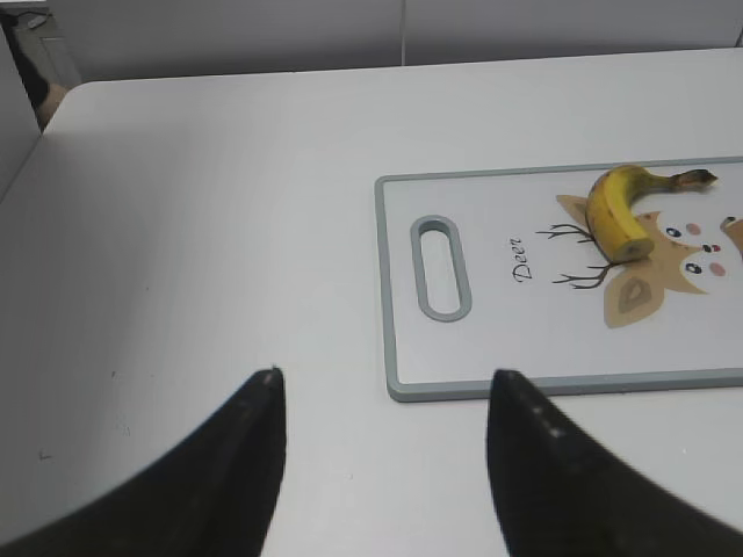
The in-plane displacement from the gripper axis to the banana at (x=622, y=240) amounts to 18.2 cm to the right and 6.4 cm down.
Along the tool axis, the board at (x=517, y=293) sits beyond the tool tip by 29.8 cm.
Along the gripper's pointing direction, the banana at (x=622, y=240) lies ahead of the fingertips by 30.7 cm.
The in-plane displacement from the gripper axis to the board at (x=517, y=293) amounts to 10.5 cm to the right and 10.2 cm down.
